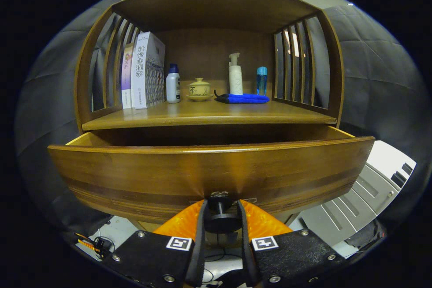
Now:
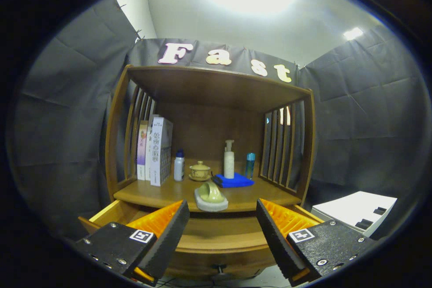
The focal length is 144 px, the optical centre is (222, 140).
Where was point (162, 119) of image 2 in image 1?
[147, 33]
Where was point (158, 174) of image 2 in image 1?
[143, 93]
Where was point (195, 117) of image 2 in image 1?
[191, 38]
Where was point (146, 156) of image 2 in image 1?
[131, 77]
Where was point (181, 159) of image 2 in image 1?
[174, 75]
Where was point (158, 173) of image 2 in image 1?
[143, 92]
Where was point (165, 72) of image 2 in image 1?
out of view
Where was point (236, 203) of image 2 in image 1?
[250, 115]
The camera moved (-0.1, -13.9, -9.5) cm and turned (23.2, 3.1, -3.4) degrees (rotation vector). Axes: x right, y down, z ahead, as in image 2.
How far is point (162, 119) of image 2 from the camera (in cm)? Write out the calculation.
Match in image 1: (147, 33)
Lens distortion: too large to triangulate
Estimated depth ≈ 42.3 cm
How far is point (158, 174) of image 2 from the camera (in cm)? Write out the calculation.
Match in image 1: (143, 93)
Lens distortion: too large to triangulate
Estimated depth ≈ 41.5 cm
